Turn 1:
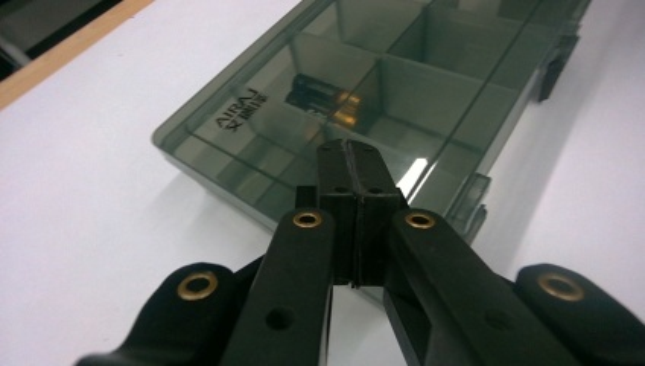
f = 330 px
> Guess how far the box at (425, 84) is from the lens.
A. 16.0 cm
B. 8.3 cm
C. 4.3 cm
A
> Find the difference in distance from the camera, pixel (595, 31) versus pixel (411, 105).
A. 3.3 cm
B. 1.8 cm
A
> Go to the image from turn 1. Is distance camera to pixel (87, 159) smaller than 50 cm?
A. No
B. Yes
B
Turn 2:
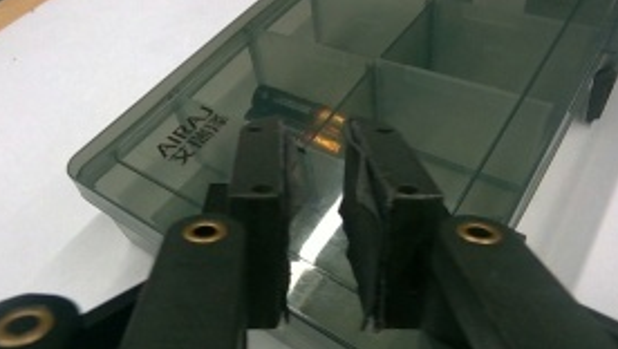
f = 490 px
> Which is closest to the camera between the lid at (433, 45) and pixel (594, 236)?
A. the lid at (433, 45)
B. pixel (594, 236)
B
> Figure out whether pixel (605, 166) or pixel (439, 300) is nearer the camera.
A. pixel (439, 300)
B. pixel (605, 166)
A
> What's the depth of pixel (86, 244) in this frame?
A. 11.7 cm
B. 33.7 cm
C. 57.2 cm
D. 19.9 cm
D
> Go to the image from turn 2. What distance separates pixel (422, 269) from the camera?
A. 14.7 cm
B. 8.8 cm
B
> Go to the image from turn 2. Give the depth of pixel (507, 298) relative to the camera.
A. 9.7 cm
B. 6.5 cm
B
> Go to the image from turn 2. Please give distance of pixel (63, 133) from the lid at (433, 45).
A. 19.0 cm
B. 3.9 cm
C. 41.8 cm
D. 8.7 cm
A
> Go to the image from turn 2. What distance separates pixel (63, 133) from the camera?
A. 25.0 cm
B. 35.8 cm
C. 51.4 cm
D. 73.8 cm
A
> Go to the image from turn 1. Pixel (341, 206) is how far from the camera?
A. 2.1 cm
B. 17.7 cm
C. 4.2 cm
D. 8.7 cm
D
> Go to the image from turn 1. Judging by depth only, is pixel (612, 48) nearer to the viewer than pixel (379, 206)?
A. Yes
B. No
B
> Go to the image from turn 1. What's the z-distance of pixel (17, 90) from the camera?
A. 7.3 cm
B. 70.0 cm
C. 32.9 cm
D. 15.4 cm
C
